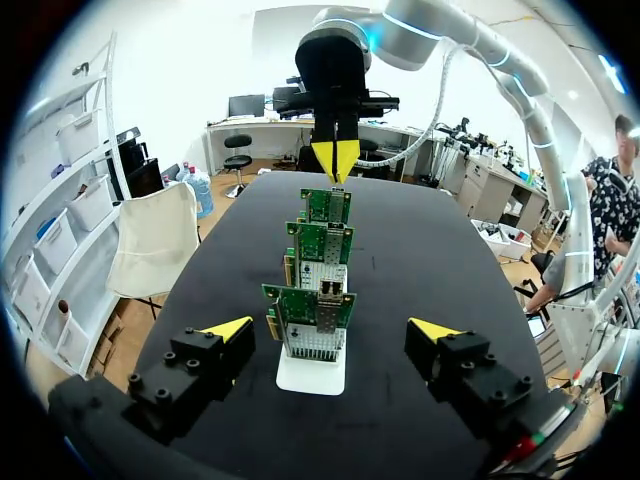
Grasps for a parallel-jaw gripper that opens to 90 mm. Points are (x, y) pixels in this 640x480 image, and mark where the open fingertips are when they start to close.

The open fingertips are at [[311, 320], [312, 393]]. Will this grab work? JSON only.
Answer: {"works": false, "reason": "finger_hits_object"}

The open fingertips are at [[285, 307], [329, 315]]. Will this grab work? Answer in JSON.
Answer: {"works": false, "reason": "too_narrow"}

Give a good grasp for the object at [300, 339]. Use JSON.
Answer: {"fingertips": [[249, 296], [369, 315]]}

